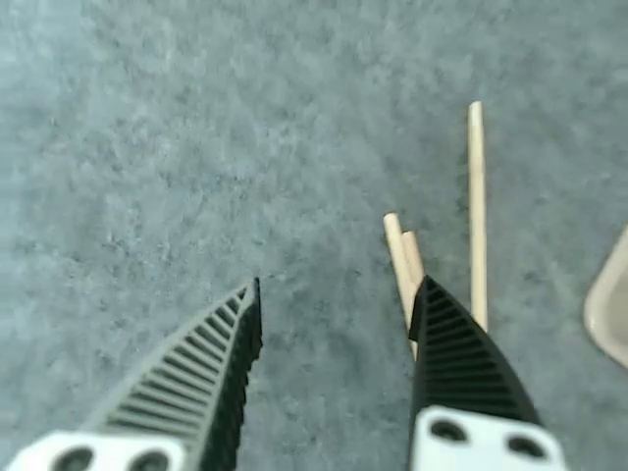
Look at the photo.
Seen from the camera, the spot at pixel column 55, row 235 lies at a depth of 0.170 m.
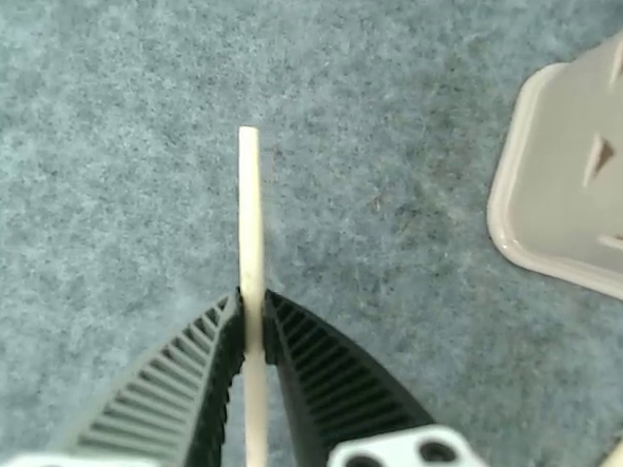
Seen from the camera, the spot at pixel column 447, row 157 lies at a depth of 0.166 m.
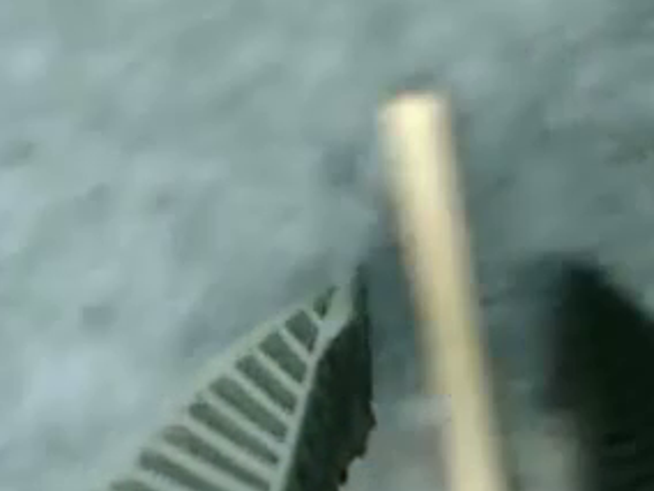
Seen from the camera, the spot at pixel column 183, row 88 lies at a depth of 0.117 m.
